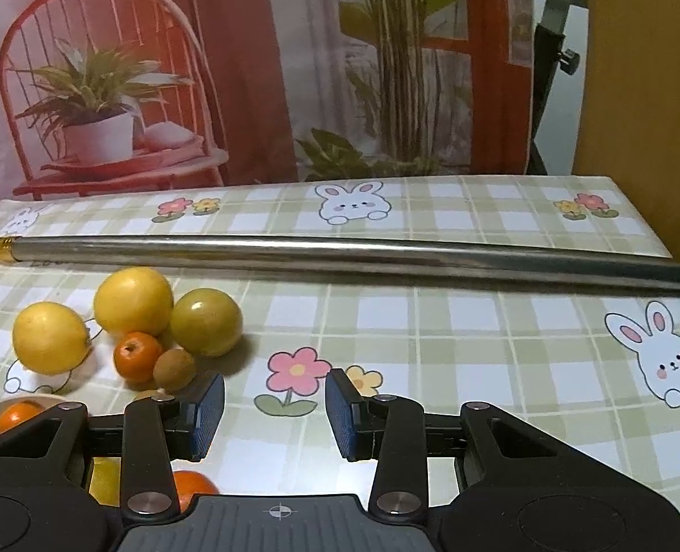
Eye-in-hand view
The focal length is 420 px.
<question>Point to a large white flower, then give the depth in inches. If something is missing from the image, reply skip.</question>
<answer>skip</answer>
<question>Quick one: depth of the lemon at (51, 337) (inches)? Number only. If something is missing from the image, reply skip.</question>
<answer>9.9</answer>
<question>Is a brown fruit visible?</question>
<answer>Yep</answer>
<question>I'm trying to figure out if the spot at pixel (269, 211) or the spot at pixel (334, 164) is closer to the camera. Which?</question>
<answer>spot at pixel (269, 211)</answer>
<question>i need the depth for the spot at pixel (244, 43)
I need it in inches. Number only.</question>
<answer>22.1</answer>
